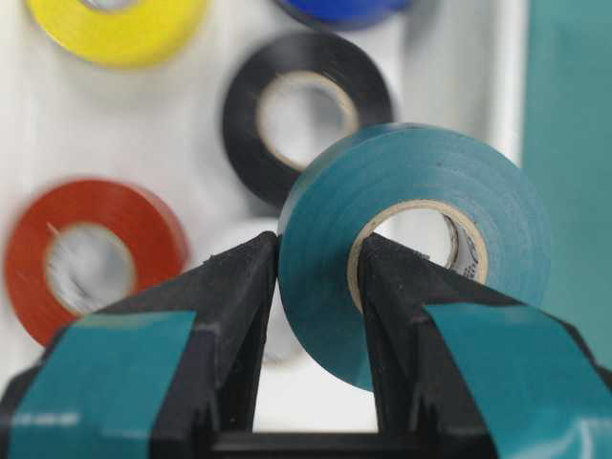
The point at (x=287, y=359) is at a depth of 24.0 cm.
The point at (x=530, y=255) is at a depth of 13.6 cm.
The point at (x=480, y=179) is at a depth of 13.1 cm.
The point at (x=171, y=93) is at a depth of 26.1 cm.
